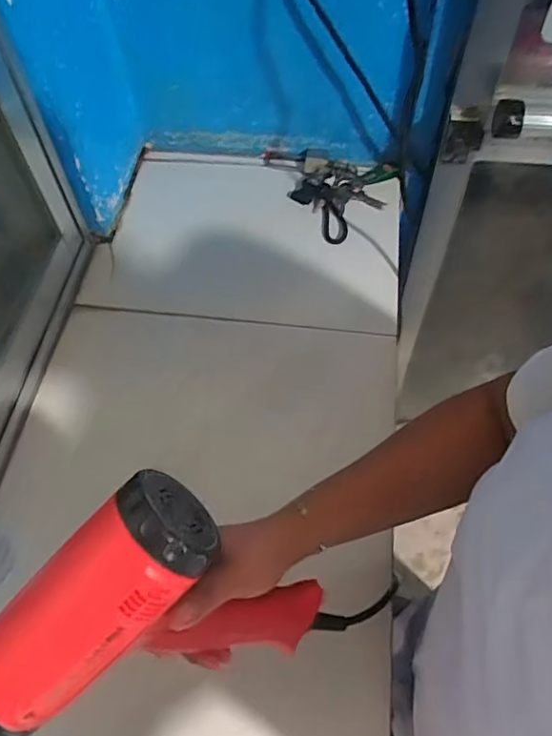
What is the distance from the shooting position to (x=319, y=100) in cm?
75.9

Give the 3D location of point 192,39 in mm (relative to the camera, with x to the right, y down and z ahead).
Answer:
(-112, -440, 720)

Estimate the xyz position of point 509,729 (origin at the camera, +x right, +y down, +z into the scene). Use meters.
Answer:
(0.104, 0.161, 0.256)

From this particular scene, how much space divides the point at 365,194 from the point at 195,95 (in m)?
0.28

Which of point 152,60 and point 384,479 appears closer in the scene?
point 384,479

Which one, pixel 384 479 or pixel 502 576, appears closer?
pixel 502 576

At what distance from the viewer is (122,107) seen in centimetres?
78.9

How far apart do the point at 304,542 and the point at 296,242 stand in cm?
45.7

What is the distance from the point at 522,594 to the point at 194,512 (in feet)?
0.62

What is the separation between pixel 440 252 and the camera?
878 mm

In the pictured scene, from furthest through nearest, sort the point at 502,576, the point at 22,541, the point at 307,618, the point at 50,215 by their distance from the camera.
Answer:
1. the point at 50,215
2. the point at 22,541
3. the point at 307,618
4. the point at 502,576

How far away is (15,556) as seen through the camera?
551 millimetres

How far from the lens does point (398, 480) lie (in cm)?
44.3

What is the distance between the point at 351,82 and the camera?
2.397ft

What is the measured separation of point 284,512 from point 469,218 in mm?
1506

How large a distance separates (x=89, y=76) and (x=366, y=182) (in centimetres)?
41.4

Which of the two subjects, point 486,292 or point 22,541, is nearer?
point 22,541

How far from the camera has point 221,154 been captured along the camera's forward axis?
33.32 inches

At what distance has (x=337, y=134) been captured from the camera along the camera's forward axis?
80.9 cm

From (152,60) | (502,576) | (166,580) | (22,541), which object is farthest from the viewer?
(152,60)

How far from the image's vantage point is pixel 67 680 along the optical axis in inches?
12.73

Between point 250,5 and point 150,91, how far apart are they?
0.20m

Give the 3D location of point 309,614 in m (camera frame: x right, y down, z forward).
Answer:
(0.025, 0.180, 0.418)
